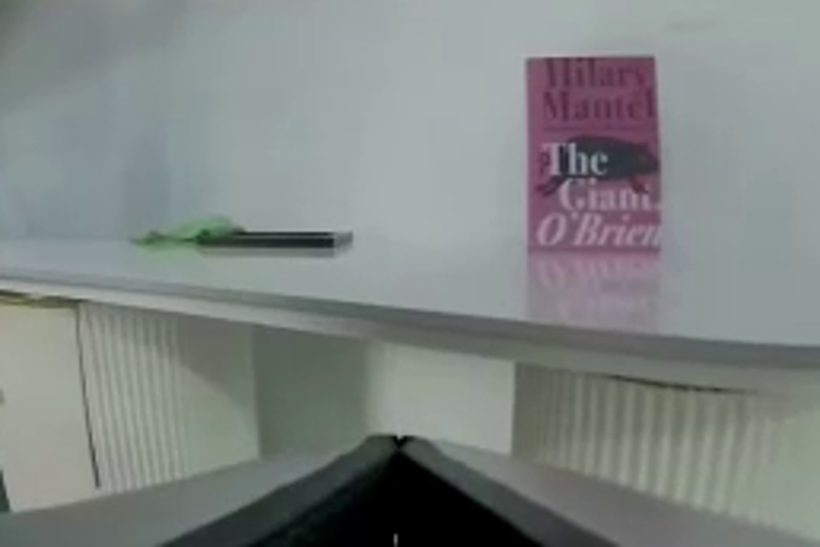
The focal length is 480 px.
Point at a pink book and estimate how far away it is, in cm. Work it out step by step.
Location: (592, 154)
Edges: (530, 157), (660, 154)
Span in pixels = √((660 − 530)² + (157 − 154)²) = 130 px
Real span ≈ 15.2 cm
Distance from the camera = focal length × real span / span in pixels = 480 × 15.2 / 130 = 56.1 cm
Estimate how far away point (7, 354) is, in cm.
44.1
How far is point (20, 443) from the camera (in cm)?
45.1
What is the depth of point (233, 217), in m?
1.003
